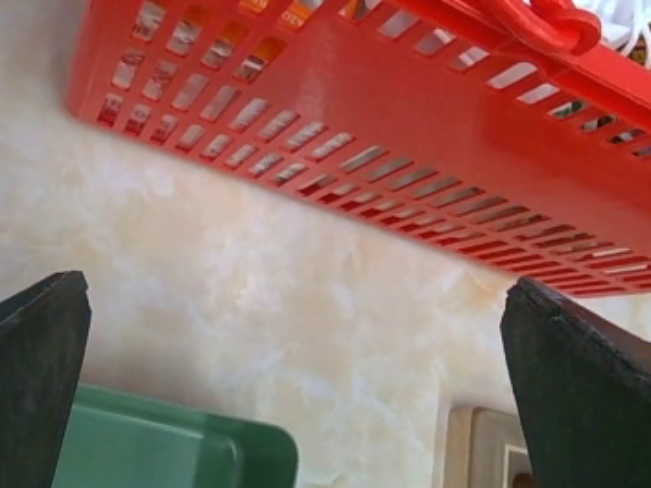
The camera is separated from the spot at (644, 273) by 18 inches.
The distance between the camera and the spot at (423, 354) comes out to 18 inches.
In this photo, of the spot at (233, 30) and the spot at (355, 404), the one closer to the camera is the spot at (233, 30).
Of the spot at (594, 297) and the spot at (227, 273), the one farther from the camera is the spot at (594, 297).
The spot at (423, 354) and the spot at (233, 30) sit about 10 inches from each other.
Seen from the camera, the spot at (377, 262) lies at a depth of 18 inches.
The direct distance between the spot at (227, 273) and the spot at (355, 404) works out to 4 inches.
